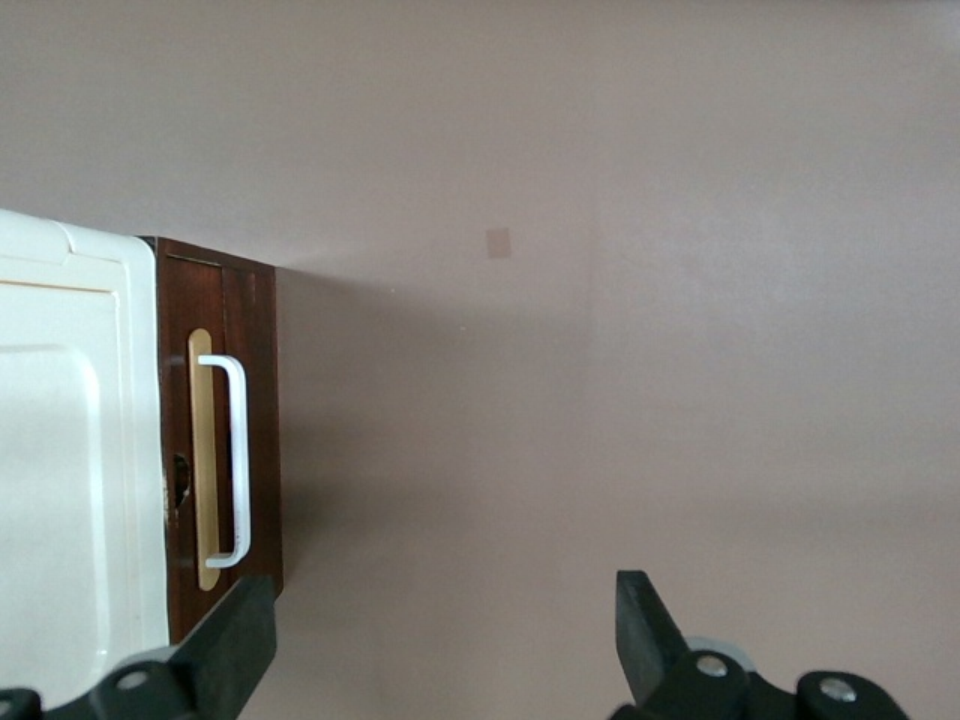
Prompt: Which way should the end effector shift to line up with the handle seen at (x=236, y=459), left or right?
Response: It's left for the handle seen at (x=236, y=459).

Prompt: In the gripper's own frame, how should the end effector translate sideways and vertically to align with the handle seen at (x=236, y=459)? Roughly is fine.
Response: Move 0.18 m left and 0.07 m down.

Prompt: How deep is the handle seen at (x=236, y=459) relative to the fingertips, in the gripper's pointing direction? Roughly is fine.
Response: Approx. 0.29 m.

